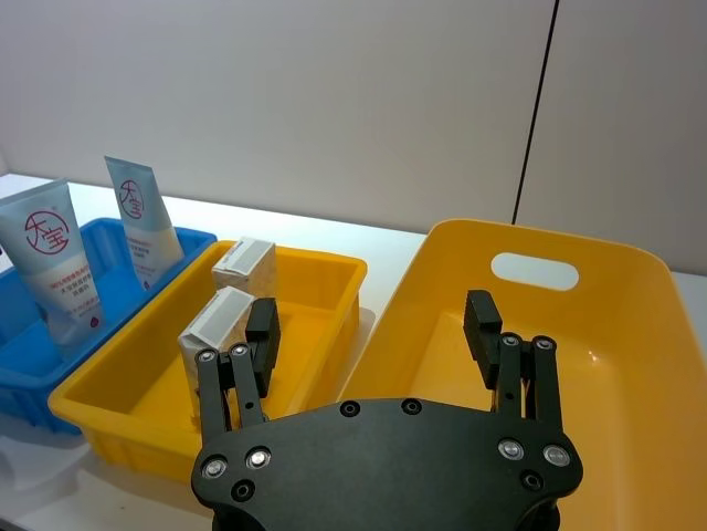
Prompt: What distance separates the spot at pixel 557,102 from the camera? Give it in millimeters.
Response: 502 millimeters.

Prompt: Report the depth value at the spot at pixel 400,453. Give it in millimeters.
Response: 107 millimeters.

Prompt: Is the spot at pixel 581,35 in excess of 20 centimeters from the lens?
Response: Yes.

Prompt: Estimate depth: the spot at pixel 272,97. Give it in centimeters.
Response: 62.5 centimeters.

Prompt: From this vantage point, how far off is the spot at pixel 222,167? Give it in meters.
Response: 0.715 meters.

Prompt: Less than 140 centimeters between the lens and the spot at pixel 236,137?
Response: Yes.

